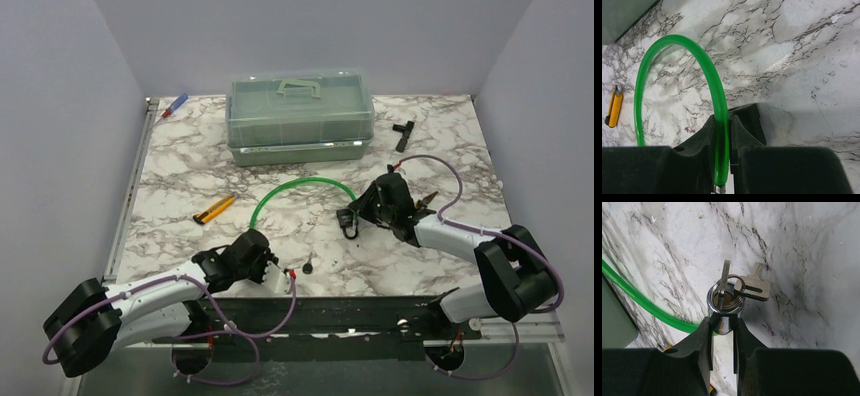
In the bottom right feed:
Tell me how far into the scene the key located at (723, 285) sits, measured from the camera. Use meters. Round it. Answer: 0.09 meters
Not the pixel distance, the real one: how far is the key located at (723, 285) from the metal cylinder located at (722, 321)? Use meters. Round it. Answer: 0.03 meters
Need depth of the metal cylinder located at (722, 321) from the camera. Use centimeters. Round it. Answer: 11 centimeters
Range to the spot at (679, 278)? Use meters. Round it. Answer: 0.18 meters
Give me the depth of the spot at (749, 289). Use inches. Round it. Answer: 4 inches
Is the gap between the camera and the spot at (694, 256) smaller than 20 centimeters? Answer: Yes
